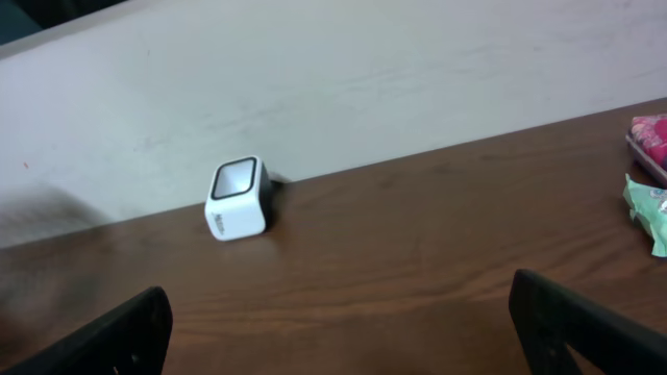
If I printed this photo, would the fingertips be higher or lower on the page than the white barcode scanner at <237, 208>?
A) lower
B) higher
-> A
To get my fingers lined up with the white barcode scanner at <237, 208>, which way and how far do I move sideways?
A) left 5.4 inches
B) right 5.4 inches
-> A
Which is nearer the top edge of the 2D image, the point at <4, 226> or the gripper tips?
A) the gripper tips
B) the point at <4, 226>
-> B
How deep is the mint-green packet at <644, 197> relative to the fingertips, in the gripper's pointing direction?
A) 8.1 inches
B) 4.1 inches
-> A
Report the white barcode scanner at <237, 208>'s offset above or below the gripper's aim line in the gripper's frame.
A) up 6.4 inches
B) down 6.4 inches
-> B
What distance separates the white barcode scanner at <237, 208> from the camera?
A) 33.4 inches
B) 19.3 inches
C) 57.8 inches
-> B
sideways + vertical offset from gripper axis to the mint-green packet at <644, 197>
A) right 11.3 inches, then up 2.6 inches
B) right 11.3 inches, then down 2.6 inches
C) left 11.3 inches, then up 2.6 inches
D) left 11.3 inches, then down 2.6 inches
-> B
